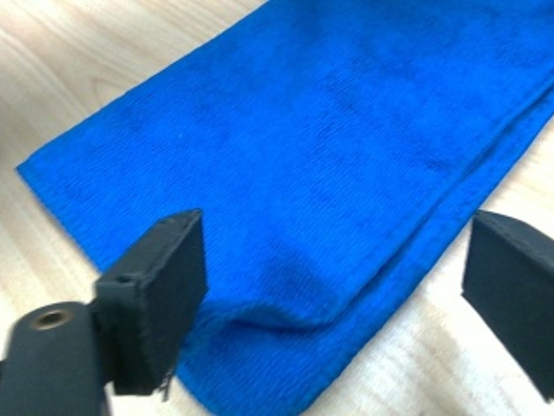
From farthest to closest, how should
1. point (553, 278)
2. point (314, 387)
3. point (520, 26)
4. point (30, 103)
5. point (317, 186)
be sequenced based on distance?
point (30, 103) > point (520, 26) > point (317, 186) > point (314, 387) > point (553, 278)

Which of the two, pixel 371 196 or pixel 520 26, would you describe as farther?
pixel 520 26

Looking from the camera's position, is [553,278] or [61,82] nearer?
[553,278]

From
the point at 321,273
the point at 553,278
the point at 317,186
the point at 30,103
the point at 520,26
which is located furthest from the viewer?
the point at 30,103

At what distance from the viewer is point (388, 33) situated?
18.8cm

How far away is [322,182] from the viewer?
15.1 centimetres

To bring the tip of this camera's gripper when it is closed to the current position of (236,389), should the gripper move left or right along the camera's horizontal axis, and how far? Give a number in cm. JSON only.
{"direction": "left", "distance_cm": 2.7}

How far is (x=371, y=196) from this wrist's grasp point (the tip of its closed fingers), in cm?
4.2

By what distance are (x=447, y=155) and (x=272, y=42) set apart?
0.106m

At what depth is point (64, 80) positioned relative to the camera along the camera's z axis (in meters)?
0.215

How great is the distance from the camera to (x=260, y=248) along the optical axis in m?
0.140

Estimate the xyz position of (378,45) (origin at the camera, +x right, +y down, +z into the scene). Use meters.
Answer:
(0.051, -0.081, 0.185)

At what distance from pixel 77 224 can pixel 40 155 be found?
0.151 feet

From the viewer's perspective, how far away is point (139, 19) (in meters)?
0.233

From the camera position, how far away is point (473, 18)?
185 mm

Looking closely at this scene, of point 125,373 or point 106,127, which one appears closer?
point 125,373

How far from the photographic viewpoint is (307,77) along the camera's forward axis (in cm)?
18.0

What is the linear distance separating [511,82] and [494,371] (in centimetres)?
12.4

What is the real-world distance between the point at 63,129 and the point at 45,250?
0.067 meters

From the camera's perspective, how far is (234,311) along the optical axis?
10.3cm

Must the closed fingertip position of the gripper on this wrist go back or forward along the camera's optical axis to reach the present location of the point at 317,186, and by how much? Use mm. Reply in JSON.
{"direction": "forward", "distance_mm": 39}

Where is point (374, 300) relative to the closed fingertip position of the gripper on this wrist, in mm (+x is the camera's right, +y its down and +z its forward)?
(16, 25, 13)

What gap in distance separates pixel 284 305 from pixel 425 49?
0.471ft

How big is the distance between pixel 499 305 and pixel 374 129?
0.329ft

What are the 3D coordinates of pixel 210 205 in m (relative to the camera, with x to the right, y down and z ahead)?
(-0.026, -0.001, 0.151)

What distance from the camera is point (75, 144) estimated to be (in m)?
0.176

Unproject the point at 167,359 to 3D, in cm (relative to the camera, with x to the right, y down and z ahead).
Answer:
(-2.1, 2.9, 7.4)
